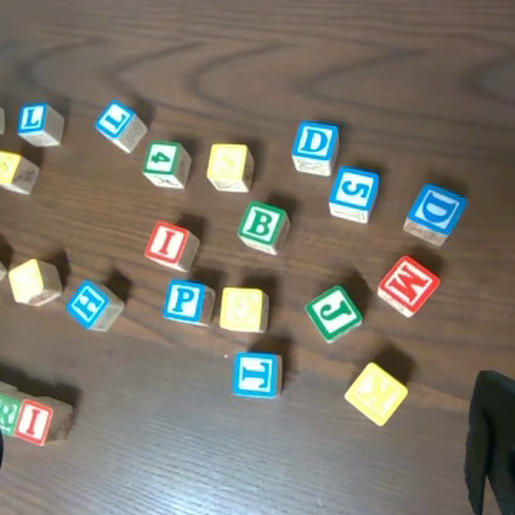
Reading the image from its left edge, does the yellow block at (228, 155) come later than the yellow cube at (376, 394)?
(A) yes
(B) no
B
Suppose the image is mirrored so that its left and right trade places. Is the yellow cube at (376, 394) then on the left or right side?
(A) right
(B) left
B
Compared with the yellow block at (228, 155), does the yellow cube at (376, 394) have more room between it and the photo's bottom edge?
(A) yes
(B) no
B
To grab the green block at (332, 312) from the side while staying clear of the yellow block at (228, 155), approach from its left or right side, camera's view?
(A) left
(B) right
B
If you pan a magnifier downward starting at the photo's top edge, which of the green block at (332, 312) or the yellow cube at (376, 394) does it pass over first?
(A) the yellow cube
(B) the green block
B
